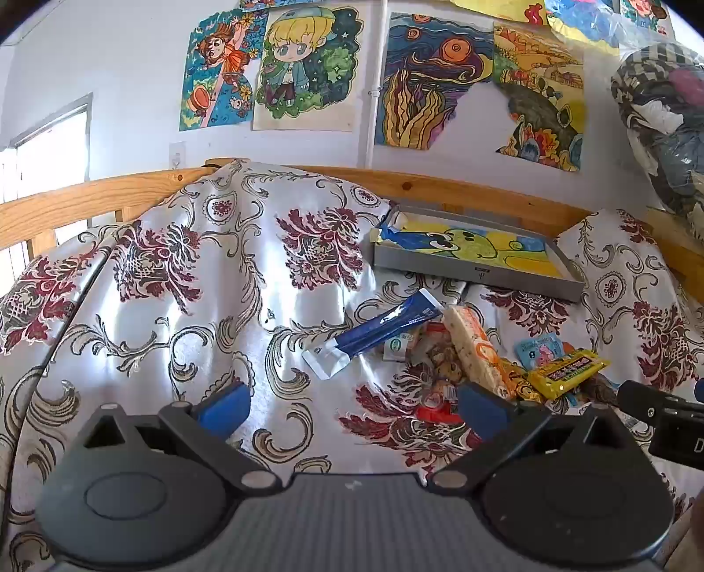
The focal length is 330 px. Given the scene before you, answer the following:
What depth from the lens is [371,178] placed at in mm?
676

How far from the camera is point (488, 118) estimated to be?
2.088 ft

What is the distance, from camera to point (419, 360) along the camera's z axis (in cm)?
38.5

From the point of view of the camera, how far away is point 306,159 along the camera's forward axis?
74.0cm

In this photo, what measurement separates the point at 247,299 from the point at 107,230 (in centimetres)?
25.4

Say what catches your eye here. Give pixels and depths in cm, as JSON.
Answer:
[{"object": "long blue packet", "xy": [378, 332], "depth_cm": 37.1}, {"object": "floral cloth", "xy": [198, 286], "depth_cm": 37.3}, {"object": "yellow bar", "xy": [567, 372], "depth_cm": 31.4}, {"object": "shallow grey box", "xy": [479, 275], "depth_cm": 46.8}, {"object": "orange-and-white bar", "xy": [477, 352], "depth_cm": 32.7}, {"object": "wooden rail", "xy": [110, 193], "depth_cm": 38.5}]

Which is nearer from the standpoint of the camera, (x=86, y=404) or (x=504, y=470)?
(x=504, y=470)

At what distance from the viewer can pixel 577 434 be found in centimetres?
6.6

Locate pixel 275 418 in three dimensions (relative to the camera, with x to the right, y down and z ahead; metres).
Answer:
(-0.070, 0.099, 0.267)

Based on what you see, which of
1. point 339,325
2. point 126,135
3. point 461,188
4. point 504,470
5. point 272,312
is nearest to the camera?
point 504,470

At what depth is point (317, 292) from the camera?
42.9cm

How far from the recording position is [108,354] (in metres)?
0.205

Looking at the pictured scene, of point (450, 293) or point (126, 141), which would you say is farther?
point (126, 141)

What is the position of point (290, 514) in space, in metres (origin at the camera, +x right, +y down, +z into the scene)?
(-0.012, 0.038, 0.049)

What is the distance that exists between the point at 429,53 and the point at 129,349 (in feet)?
2.692

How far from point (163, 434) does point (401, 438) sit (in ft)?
0.762

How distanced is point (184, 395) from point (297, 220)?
0.329 metres

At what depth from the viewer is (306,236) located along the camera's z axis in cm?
48.6
